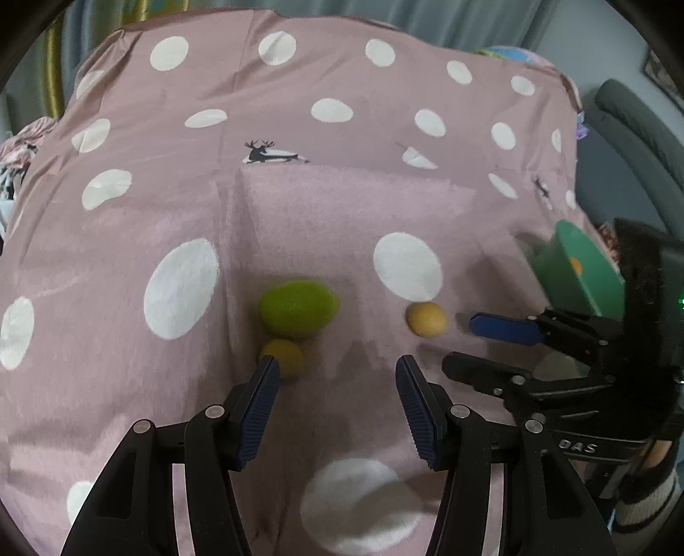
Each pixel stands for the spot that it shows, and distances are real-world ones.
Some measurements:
The Euclidean distance from the spot at pixel (472,134) to the spot at pixel (292,253) measures 49.8 cm.
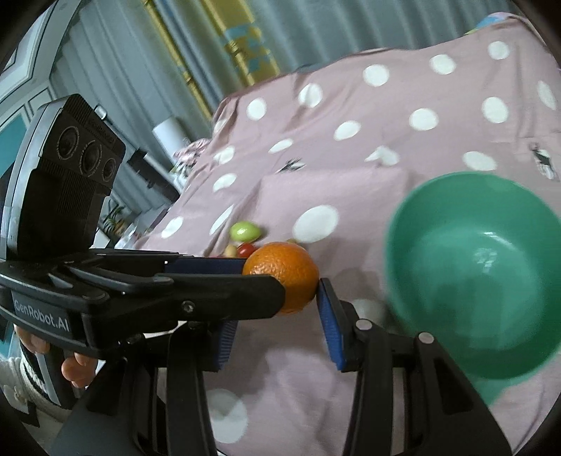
The Euclidean distance from the spot at pixel (189,73) to the spot at pixel (442,281) measures 134.4 cm.
